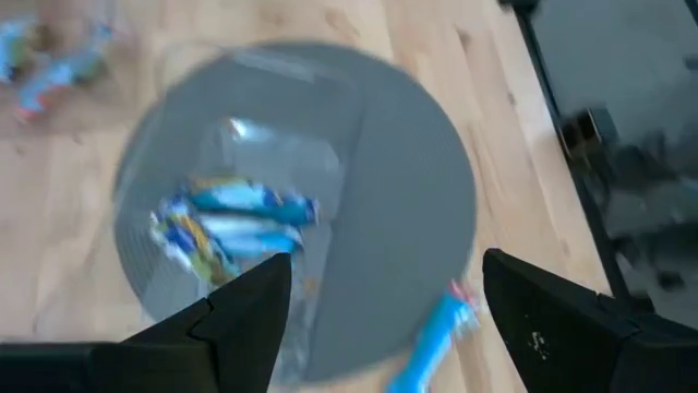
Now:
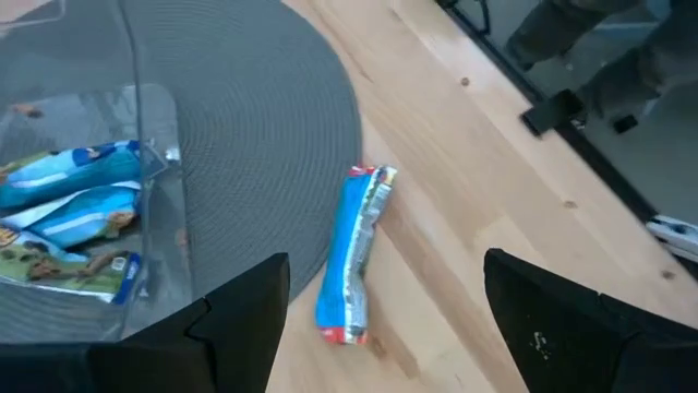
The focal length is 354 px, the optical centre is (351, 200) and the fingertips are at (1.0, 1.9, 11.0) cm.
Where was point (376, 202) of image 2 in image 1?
[464, 329]
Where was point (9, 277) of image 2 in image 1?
[199, 276]
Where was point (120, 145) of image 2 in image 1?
[299, 202]
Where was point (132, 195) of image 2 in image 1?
[291, 243]
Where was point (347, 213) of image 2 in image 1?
[439, 323]
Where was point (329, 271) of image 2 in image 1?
[409, 368]
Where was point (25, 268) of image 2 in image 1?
[210, 273]
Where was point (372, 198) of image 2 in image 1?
[464, 324]
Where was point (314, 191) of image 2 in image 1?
[417, 289]
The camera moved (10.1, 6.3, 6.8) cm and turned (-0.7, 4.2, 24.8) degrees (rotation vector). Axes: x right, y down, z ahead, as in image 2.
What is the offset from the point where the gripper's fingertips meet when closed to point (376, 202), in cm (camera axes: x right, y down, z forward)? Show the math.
Same point in image 1: (464, 329)
Lens distortion: small
Corrected for the turn = (464, 329) rotated by (0.7, -4.2, -24.8) degrees = (478, 269)
Disparity in x = 478 - 376 = 102 px
Pixels from centre = 478 - 351 = 127 px
Depth = (focal length * move right - pixels from centre * move ahead) / disparity = (354 * 10.1 - 127 * 6.8) / 102 = (3575.4 - 863.6) / 102 = 2711.8 / 102 = 26.6 cm
Right of the camera = (x - centre x) * depth / focal length = (376 - 351) * 26.6 / 354 = 1.9 cm
Down from the camera = (y - centre y) * depth / focal length = (202 - 200) * 26.6 / 354 = 0.2 cm
Offset = (right, down, depth) - fingertips = (1.9, 0.2, 26.6) - (1.0, 1.9, 11.0) = (0.9, -1.7, 15.6) cm
Between the fingers? no
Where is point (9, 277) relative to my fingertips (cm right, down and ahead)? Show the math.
Same point in image 1: (199, 276)
Lens distortion: small
Corrected for the turn = (199, 276) rotated by (0.7, -4.2, -24.8) degrees = (216, 338)
Disparity in x = 216 - 9 = 207 px
Pixels from centre = 216 - 351 = -135 px
Depth = (focal length * move right - pixels from centre * move ahead) / disparity = (354 * 10.1 - (-135) * 6.8) / 207 = (3575.4 - (-918)) / 207 = 4493.4 / 207 = 21.7 cm
Right of the camera: about -21.3 cm
Down from the camera: about 4.8 cm
Offset = (right, down, depth) - fingertips = (-21.3, 4.8, 21.7) - (1.0, 1.9, 11.0) = (-22.3, 2.9, 10.7) cm
Between the fingers? no
